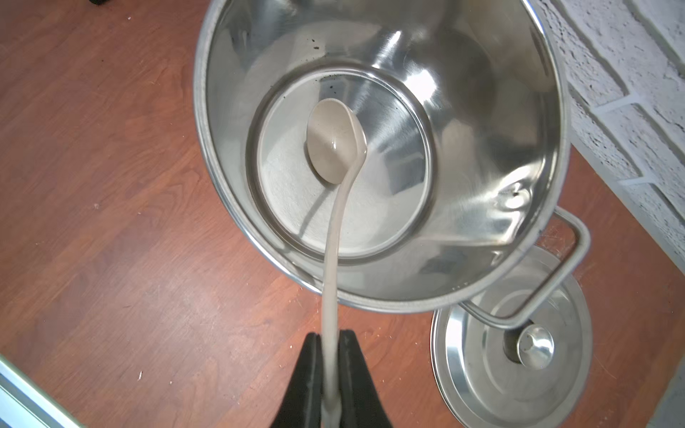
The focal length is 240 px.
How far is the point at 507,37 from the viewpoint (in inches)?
7.83

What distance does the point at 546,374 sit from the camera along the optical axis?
0.336 metres

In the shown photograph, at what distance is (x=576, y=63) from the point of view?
34.2 cm

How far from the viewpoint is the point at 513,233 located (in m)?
0.185

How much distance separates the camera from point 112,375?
0.883 ft

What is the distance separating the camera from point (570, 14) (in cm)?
30.9

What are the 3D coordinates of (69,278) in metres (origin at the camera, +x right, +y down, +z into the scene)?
(-0.293, 0.070, 0.267)

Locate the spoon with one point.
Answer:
[335, 144]

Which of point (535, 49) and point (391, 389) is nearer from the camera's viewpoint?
point (535, 49)

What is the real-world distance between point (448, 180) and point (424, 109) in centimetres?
9.4

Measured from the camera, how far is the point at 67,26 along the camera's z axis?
0.279m

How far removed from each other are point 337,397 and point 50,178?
384 mm

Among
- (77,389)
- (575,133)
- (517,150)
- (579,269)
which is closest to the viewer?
(517,150)

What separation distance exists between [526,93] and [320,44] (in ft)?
0.707

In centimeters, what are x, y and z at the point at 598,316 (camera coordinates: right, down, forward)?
(41.8, 15.4, 37.6)

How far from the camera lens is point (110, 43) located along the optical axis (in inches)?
11.23

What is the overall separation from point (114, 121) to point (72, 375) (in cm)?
26.9

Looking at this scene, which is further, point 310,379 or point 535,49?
point 535,49
